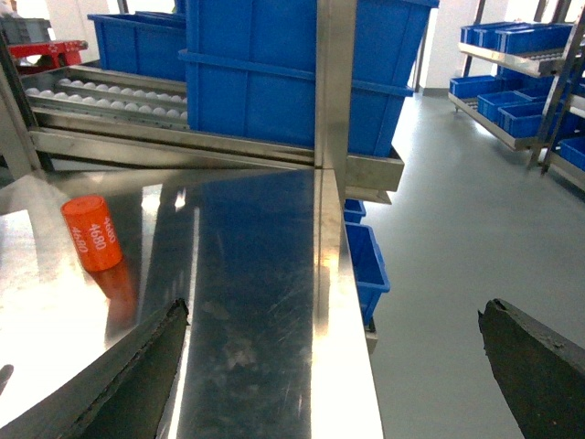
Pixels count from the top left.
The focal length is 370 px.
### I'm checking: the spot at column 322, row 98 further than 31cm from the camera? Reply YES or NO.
YES.

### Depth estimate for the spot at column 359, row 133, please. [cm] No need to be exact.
79cm.

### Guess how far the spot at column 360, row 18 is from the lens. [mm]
674mm.

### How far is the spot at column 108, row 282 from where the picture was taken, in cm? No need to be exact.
43cm.

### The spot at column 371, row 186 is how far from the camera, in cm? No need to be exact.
82cm.

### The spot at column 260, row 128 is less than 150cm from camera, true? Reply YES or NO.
YES.

